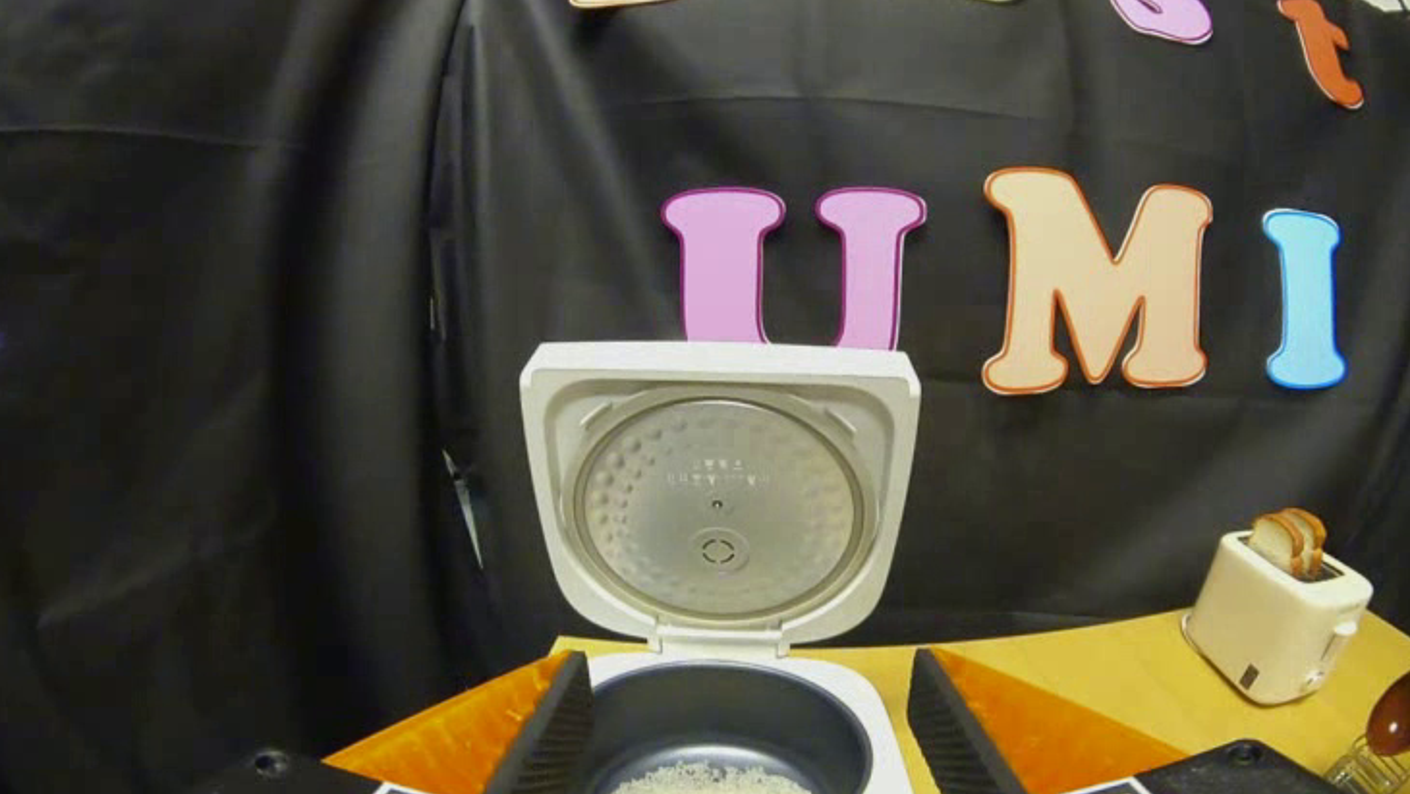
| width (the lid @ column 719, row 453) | 8.7 inches |
